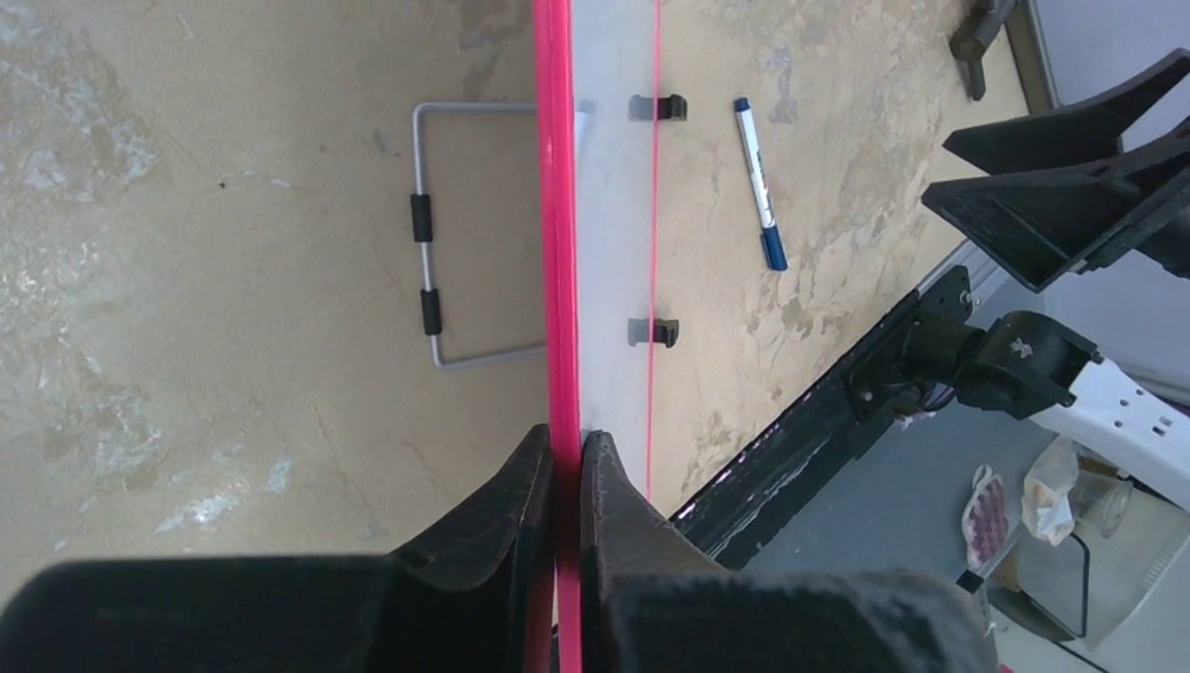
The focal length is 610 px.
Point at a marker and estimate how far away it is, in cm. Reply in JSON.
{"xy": [771, 237], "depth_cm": 47.8}
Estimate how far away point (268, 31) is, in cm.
27.8
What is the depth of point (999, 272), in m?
0.691
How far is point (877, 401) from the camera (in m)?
0.619
